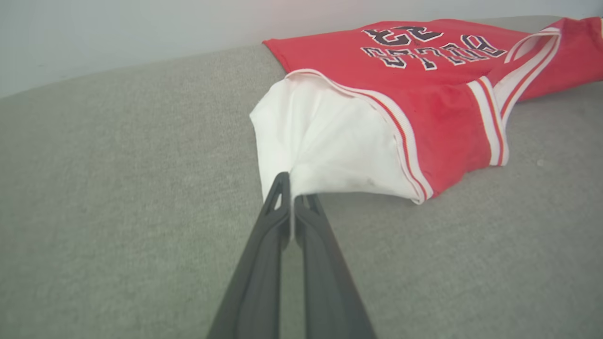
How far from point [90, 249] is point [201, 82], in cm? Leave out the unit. 18.0
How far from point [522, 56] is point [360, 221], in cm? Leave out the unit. 21.5
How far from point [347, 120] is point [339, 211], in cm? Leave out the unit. 6.1
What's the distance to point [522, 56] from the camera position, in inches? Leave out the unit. 7.7
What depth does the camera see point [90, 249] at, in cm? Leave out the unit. 14.1
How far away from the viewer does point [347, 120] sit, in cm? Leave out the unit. 14.3
